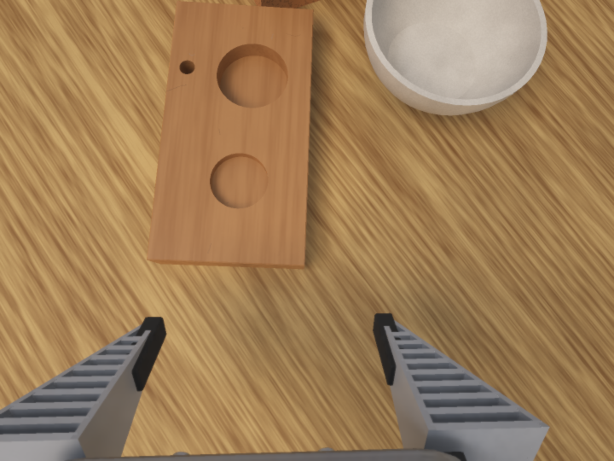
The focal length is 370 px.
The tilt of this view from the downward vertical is 11°.
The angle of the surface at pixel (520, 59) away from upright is 19°.
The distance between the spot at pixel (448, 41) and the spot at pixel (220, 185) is 16.2 cm.
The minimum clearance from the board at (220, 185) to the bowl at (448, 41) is 2.9 cm.
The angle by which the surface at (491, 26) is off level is 55°.
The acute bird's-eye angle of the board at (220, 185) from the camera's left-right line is 88°.
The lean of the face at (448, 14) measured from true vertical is 43°.
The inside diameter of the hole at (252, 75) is 3.9 cm.
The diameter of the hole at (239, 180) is 3.0 cm.
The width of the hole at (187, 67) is 0.8 cm.
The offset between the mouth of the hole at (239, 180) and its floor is 0.5 cm.
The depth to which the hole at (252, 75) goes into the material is 1.0 cm.
